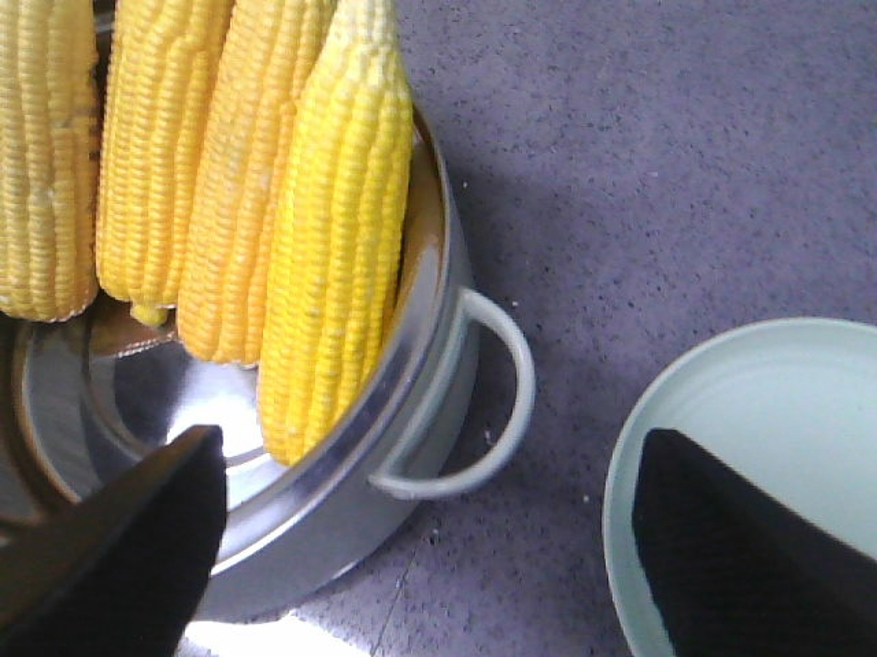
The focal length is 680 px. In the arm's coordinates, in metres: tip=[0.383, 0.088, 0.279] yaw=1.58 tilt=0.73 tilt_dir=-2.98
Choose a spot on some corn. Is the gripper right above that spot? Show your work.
Corn: pixel (333, 266)
Going straight down, the gripper lands at: (493, 524)
Offset right in the picture ≈ -0.048 m
Offset up in the picture ≈ 0.077 m
Picture right, in the arm's axes = (cos(yaw), sin(yaw)) = (cos(1.58), sin(1.58)) = (-0.009, 1.000)
Picture up, in the arm's axes = (-sin(yaw), cos(yaw)) = (-1.000, -0.009)
Move = offset right × picture right + offset up × picture up = -0.048 × (-0.009, 1.000) + 0.077 × (-1.000, -0.009) = (-0.077, -0.049) m
New position = tip + move = (0.383, 0.088) + (-0.077, -0.049) = (0.306, 0.039) m
Length of the move = √((-0.077)² + (-0.049)²) = 0.091 m
Lined up (within 0.02 m)? 0.091 ≥ 0.02, so no
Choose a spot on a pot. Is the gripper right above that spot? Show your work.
Pot: pixel (99, 389)
Going straight down, the gripper lands at: (493, 524)
Offset right in the picture ≈ -0.183 m
Offset up in the picture ≈ 0.058 m
Picture right, in the arm's axes = (cos(yaw), sin(yaw)) = (cos(1.58), sin(1.58)) = (-0.009, 1.000)
Picture up, in the arm's axes = (-sin(yaw), cos(yaw)) = (-1.000, -0.009)
Move = offset right × picture right + offset up × picture up = -0.183 × (-0.009, 1.000) + 0.058 × (-1.000, -0.009) = (-0.056, -0.184) m
New position = tip + move = (0.383, 0.088) + (-0.056, -0.184) = (0.327, -0.096) m
Length of the move = √((-0.056)² + (-0.184)²) = 0.192 m
Lined up (within 0.02 m)? 0.192 ≥ 0.02, so no
